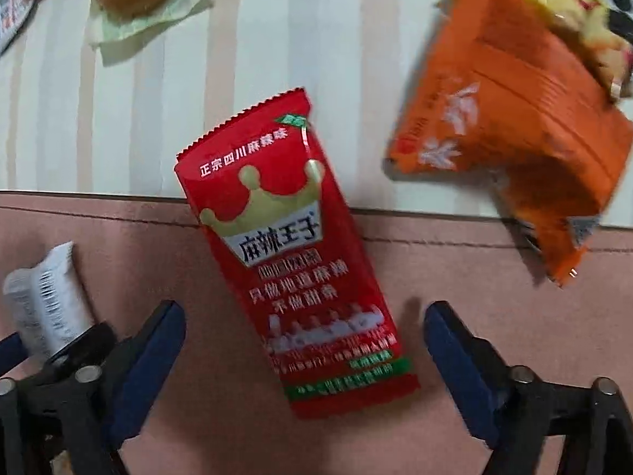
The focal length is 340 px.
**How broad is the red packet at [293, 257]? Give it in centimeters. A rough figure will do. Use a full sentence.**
Width-wise, the red packet at [293, 257] comes in at 6cm.

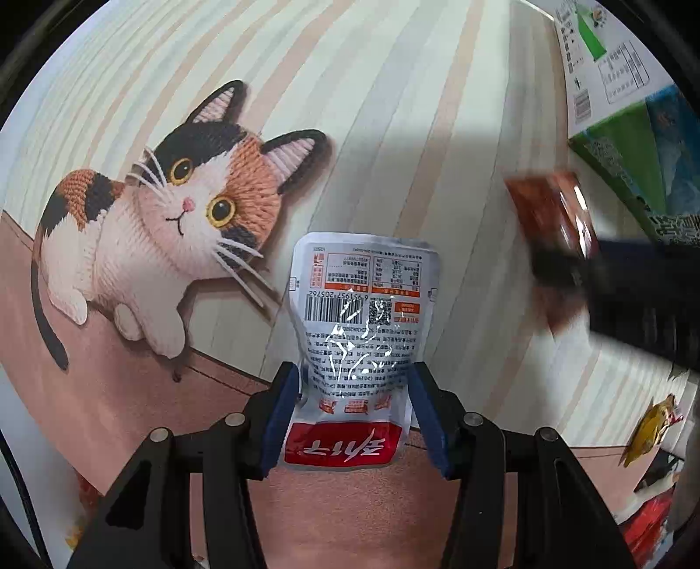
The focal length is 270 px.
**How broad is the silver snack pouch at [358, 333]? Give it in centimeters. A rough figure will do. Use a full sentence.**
Width-wise, the silver snack pouch at [358, 333] comes in at 5cm.

